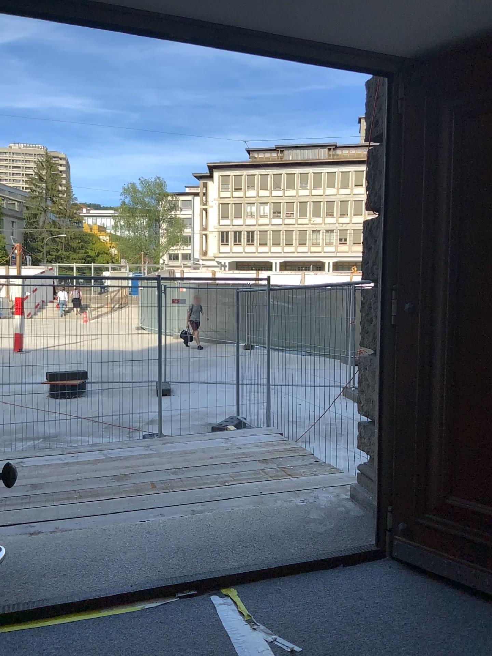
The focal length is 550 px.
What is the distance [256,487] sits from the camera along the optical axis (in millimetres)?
4359

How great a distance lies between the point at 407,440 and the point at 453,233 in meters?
1.19

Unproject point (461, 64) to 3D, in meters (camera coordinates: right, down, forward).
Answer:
(1.13, -1.34, 2.85)

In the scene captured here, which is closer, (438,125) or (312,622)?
(312,622)

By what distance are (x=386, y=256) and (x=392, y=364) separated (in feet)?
2.11

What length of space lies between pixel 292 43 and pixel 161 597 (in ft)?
9.83

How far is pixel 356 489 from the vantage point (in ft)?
13.6

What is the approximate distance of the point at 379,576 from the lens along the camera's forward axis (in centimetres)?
305

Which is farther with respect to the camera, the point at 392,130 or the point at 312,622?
the point at 392,130

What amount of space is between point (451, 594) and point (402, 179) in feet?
7.43

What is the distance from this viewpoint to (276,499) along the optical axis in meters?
4.08

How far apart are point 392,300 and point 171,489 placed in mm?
2296

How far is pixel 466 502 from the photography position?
2887mm

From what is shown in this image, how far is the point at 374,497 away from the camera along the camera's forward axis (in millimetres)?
3523

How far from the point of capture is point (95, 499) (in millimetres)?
4055

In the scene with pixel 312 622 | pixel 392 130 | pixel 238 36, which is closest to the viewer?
pixel 312 622

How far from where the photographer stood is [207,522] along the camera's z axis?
3.65 metres

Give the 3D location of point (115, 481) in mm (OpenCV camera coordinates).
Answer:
(-1045, 1297, 4406)

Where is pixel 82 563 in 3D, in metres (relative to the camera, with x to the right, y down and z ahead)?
(-0.91, 1.36, 3.07)

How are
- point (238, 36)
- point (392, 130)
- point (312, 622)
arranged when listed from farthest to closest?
1. point (392, 130)
2. point (238, 36)
3. point (312, 622)

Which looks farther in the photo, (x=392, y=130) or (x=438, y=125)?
(x=392, y=130)

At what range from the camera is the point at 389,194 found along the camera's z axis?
126 inches

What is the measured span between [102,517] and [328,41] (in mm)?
3266
